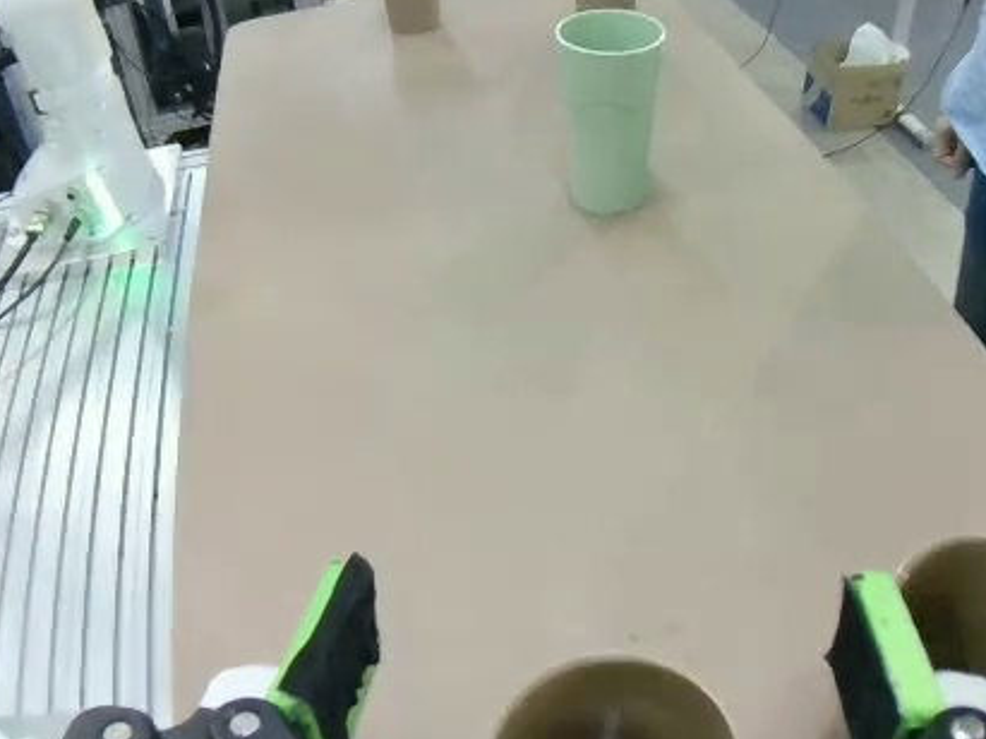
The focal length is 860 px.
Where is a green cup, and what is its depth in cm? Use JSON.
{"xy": [620, 116], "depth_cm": 66.6}
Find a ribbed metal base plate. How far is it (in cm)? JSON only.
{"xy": [5, 557], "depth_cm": 64.7}
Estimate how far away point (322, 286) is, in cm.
68.7
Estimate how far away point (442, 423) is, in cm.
57.6
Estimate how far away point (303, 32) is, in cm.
107.6
